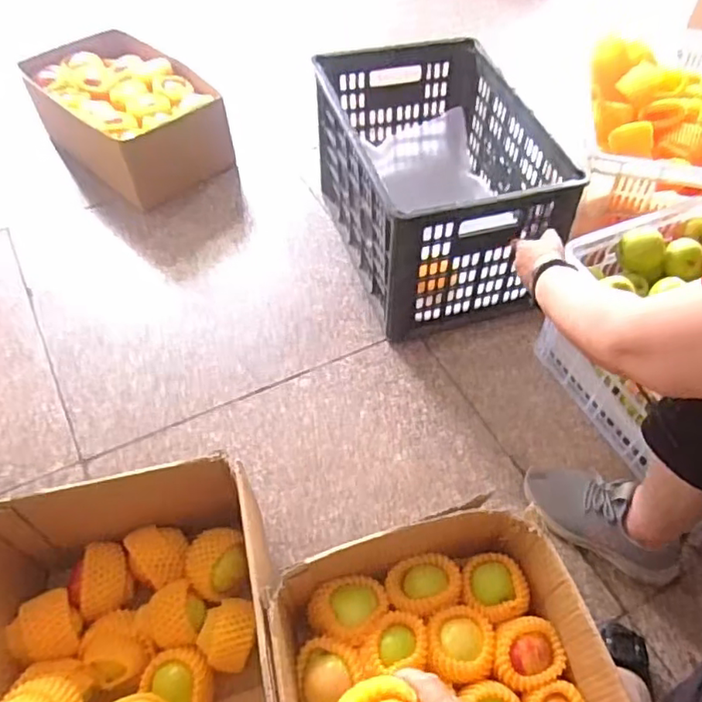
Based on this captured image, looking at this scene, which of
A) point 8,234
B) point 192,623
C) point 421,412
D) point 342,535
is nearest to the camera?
point 192,623

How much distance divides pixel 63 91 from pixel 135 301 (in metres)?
0.534

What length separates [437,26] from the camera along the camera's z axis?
1.919 metres

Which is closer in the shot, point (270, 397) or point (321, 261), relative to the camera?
point (270, 397)

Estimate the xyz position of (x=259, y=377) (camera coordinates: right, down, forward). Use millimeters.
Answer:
(-157, 49, 1075)

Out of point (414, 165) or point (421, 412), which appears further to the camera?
point (414, 165)

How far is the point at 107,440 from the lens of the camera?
101.3 cm

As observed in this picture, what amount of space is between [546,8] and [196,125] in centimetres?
154.1

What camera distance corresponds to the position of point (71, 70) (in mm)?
1431

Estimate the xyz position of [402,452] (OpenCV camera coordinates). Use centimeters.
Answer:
(8.6, 16.9, 96.8)

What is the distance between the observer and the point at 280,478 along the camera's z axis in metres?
0.949

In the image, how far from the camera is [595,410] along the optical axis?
991 mm

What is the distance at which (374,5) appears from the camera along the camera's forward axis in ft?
6.592

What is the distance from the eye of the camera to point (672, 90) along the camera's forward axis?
3.962 ft

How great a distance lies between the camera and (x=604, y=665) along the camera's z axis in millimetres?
585

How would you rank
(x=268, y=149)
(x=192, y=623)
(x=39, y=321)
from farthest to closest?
1. (x=268, y=149)
2. (x=39, y=321)
3. (x=192, y=623)

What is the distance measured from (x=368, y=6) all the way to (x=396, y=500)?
1.710m

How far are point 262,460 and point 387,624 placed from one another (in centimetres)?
37.5

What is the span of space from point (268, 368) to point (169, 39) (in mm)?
1192

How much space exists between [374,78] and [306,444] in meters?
0.754

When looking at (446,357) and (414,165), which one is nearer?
(446,357)

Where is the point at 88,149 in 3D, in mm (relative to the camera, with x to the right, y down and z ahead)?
(-542, -416, 1360)

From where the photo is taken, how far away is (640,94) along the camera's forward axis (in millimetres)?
1187
